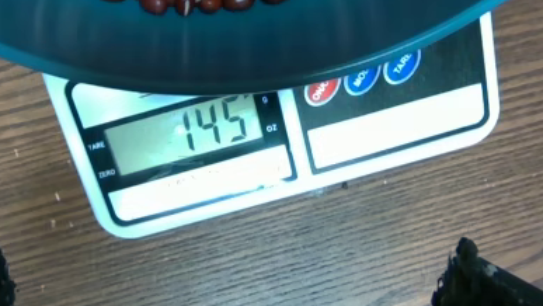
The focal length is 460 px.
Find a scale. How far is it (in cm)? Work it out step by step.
Position in the image: (185, 157)
Endpoints: (73, 159), (497, 100)
Size in the image = √((497 − 73)² + (159 − 100)²) = 428 px
Actual size ≈ 15.3 cm
Depth = focal length × actual size ÷ size in the image = 460 × 15.3 ÷ 428 = 16.4 cm
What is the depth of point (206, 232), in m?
0.18
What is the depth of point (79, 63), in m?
0.07
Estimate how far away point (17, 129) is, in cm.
17.2
